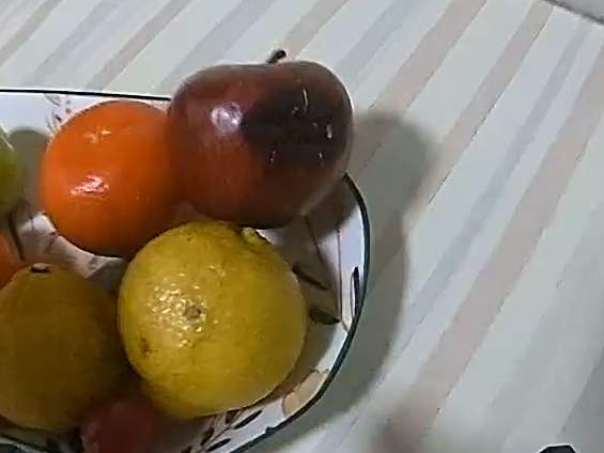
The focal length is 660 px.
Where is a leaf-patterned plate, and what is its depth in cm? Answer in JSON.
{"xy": [326, 246], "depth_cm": 25.3}
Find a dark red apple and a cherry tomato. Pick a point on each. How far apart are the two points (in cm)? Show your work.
Dark red apple: pixel (261, 140), depth: about 20.3 cm
Cherry tomato: pixel (124, 424), depth: about 20.7 cm
Difference across the image: about 10.1 cm
Depth difference = 20.7 - 20.3 = 0.4 cm
Total distance = sqrt(difference across the image^2 + depth difference^2) = sqrt(10.1^2 + 0.4^2) = 10.1 cm
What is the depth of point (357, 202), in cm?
24.5
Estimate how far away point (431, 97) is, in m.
0.300
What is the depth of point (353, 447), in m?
0.236
